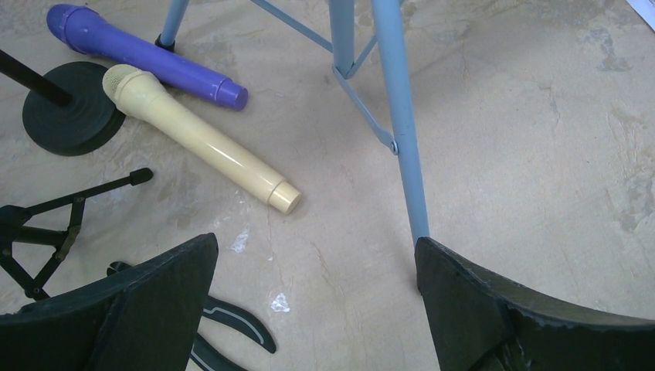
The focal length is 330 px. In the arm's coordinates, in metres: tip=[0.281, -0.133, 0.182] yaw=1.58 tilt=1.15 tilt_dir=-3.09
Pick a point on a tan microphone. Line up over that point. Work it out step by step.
Tan microphone: at (135, 90)
Going straight down, the gripper lands at: (338, 269)
Gap right in the image ~ -0.197 m
Gap up in the image ~ 0.166 m
Image right, in the arm's axes = (cos(yaw), sin(yaw)) = (cos(1.58), sin(1.58)) = (-0.009, 1.000)
Image up, in the arm's axes = (-sin(yaw), cos(yaw)) = (-1.000, -0.009)
Move = gap right * image right + gap up * image up = -0.197 * (-0.009, 1.000) + 0.166 * (-1.000, -0.009) = (-0.164, -0.198) m
New position = tip + move = (0.281, -0.133) + (-0.164, -0.198) = (0.117, -0.331) m
Distance to move = sqrt((-0.164)**2 + (-0.198)**2) = 0.257 m
Lined up before the move (within 0.02 m)? 0.257 >= 0.02, so no
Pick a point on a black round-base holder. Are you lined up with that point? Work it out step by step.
Black round-base holder: at (71, 129)
Going straight down, the gripper lands at: (338, 269)
Gap right in the image ~ -0.281 m
Gap up in the image ~ 0.139 m
Image right, in the arm's axes = (cos(yaw), sin(yaw)) = (cos(1.58), sin(1.58)) = (-0.009, 1.000)
Image up, in the arm's axes = (-sin(yaw), cos(yaw)) = (-1.000, -0.009)
Move = gap right * image right + gap up * image up = -0.281 * (-0.009, 1.000) + 0.139 * (-1.000, -0.009) = (-0.136, -0.282) m
New position = tip + move = (0.281, -0.133) + (-0.136, -0.282) = (0.145, -0.415) m
Distance to move = sqrt((-0.136)**2 + (-0.282)**2) = 0.313 m
Lined up (within 0.02 m)? 0.313 >= 0.02, so no
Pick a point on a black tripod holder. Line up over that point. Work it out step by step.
Black tripod holder: at (15, 214)
Going straight down, the gripper lands at: (338, 269)
Gap right in the image ~ -0.246 m
Gap up in the image ~ 0.033 m
Image right, in the arm's axes = (cos(yaw), sin(yaw)) = (cos(1.58), sin(1.58)) = (-0.009, 1.000)
Image up, in the arm's axes = (-sin(yaw), cos(yaw)) = (-1.000, -0.009)
Move = gap right * image right + gap up * image up = -0.246 * (-0.009, 1.000) + 0.033 * (-1.000, -0.009) = (-0.031, -0.246) m
New position = tip + move = (0.281, -0.133) + (-0.031, -0.246) = (0.250, -0.379) m
Distance to move = sqrt((-0.031)**2 + (-0.246)**2) = 0.248 m
Lined up before the move (within 0.02 m)? 0.248 >= 0.02, so no
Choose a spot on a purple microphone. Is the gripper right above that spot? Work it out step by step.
Purple microphone: at (78, 26)
Going straight down, the gripper lands at: (338, 269)
Gap right in the image ~ -0.274 m
Gap up in the image ~ 0.244 m
Image right, in the arm's axes = (cos(yaw), sin(yaw)) = (cos(1.58), sin(1.58)) = (-0.009, 1.000)
Image up, in the arm's axes = (-sin(yaw), cos(yaw)) = (-1.000, -0.009)
Move = gap right * image right + gap up * image up = -0.274 * (-0.009, 1.000) + 0.244 * (-1.000, -0.009) = (-0.242, -0.276) m
New position = tip + move = (0.281, -0.133) + (-0.242, -0.276) = (0.039, -0.409) m
Distance to move = sqrt((-0.242)**2 + (-0.276)**2) = 0.367 m
Lined up (within 0.02 m)? 0.367 >= 0.02, so no
